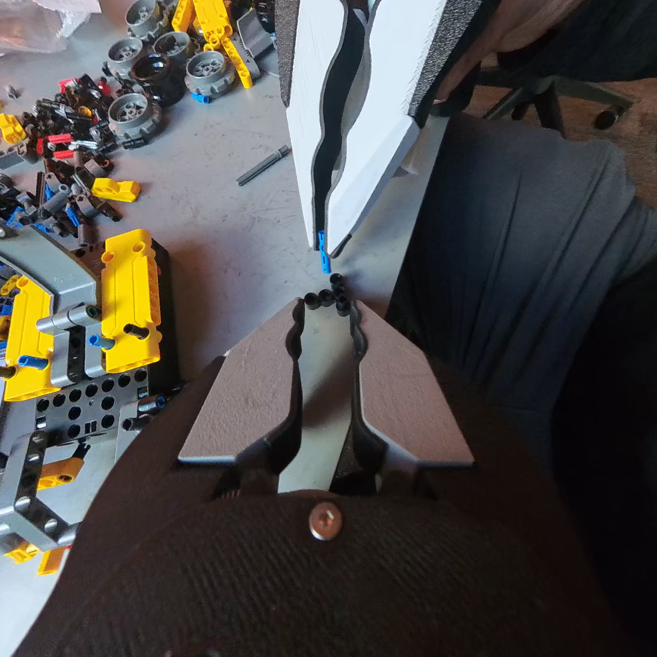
### Report the depth value at the surface at (570, 630). Reply in plain English.
The photo places the surface at (570, 630) at a depth of 3.9 cm.

### How far is the surface at (561, 70) from where the picture was taken? Reply in plain English.
The depth of the surface at (561, 70) is 18.4 cm.

### Could you estimate how far the surface at (78, 452) is from the camera? Reply in plain English.
The estimated depth of the surface at (78, 452) from the camera is 13.0 cm.

### What's the camera depth reading for the surface at (13, 555)? Reply in plain English.
The camera's distance to the surface at (13, 555) comes out to 11.6 cm.

### What depth does the camera see the surface at (34, 130) at? Reply in plain English.
The depth of the surface at (34, 130) is 21.4 cm.

